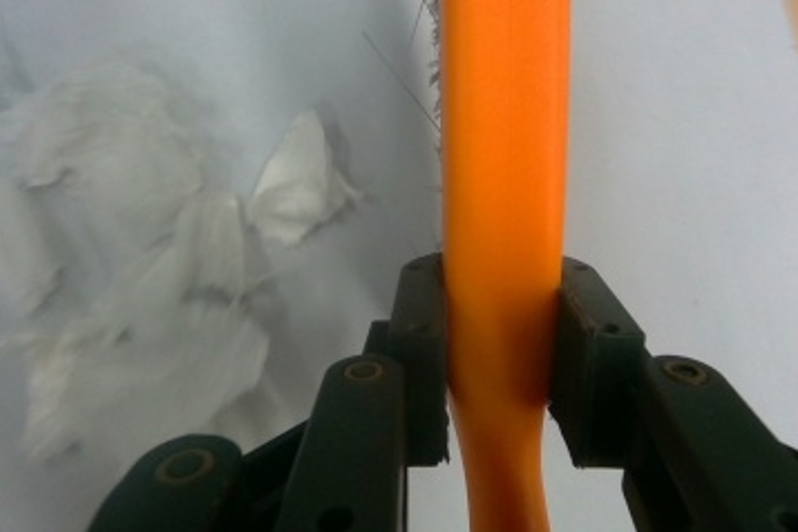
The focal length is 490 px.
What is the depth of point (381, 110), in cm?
17.2
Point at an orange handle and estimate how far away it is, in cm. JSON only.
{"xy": [506, 36], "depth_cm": 7.9}
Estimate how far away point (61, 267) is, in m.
0.14
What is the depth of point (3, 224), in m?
0.14
